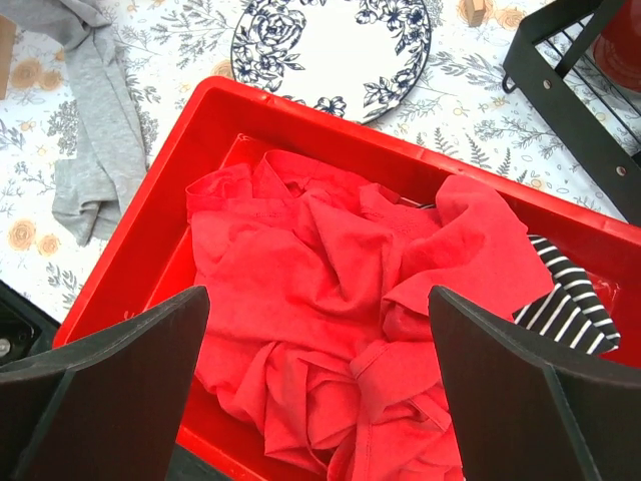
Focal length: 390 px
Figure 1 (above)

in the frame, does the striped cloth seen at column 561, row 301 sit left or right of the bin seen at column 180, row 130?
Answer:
right
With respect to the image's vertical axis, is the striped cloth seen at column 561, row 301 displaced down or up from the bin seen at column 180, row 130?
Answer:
down
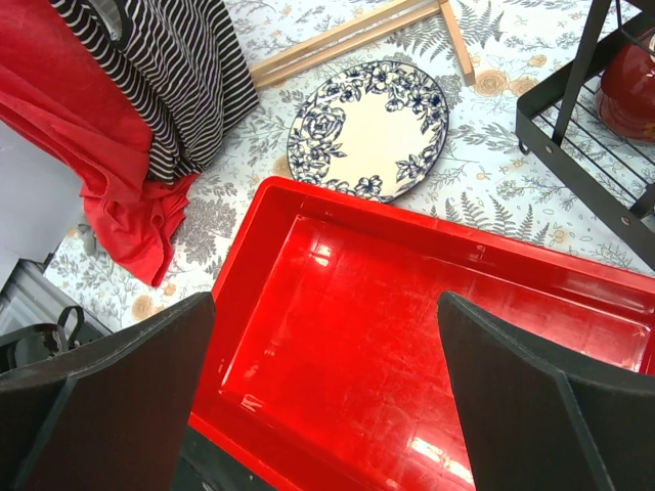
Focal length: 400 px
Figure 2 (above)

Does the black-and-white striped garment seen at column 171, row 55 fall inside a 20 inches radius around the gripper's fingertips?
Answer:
Yes.
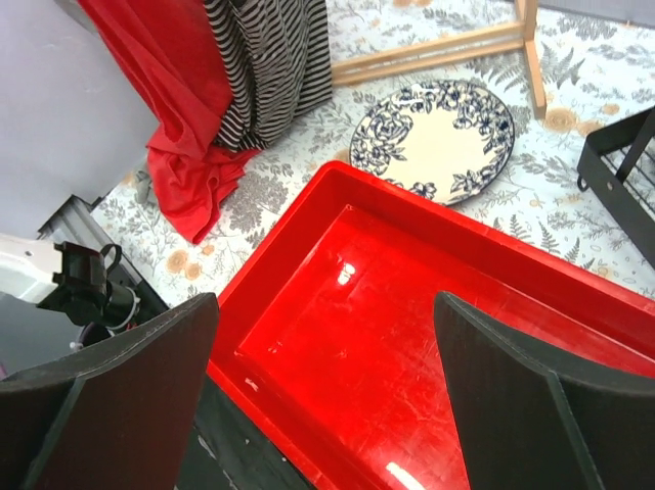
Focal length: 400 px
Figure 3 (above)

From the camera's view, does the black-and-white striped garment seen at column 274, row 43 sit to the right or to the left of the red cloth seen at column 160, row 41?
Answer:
right
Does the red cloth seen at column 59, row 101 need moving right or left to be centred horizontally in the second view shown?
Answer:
right
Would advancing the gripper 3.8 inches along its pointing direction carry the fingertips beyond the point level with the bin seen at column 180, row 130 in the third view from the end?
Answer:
No.
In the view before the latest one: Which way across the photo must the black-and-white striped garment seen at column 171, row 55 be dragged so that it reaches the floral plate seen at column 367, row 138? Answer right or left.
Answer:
right
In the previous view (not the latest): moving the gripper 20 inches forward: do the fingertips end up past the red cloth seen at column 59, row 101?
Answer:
Yes.
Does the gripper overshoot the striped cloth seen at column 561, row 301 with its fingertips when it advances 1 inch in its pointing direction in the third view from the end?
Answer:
No.
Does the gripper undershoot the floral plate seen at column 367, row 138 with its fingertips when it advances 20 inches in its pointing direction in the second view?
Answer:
No.
